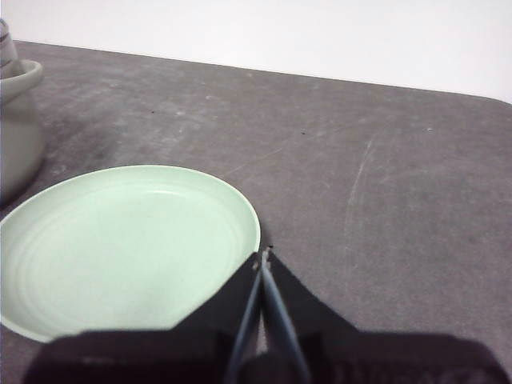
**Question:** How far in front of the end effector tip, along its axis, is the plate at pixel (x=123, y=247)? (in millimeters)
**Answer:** 144 mm more.

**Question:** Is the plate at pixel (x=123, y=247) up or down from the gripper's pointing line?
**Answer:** Move the gripper down.

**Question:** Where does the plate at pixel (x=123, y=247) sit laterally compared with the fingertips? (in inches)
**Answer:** That's 4.5 in left.

